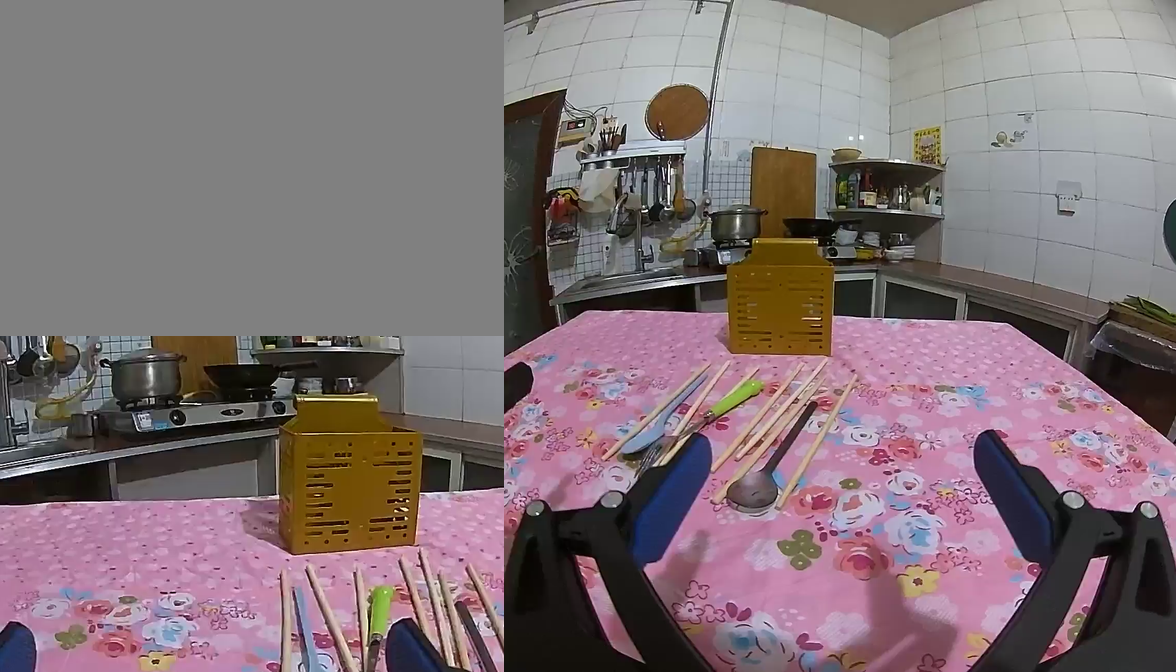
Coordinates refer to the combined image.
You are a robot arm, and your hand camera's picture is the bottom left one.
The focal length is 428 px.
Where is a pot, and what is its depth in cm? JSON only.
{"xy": [143, 377], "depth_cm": 136.1}
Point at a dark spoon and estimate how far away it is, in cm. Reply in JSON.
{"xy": [480, 654], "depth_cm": 24.8}
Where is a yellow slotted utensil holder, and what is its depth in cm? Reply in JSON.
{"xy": [349, 492], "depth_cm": 43.6}
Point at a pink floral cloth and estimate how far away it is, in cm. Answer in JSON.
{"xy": [105, 590], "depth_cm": 38.1}
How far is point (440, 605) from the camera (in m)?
0.320
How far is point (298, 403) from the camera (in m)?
0.480
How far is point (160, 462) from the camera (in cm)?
130.2
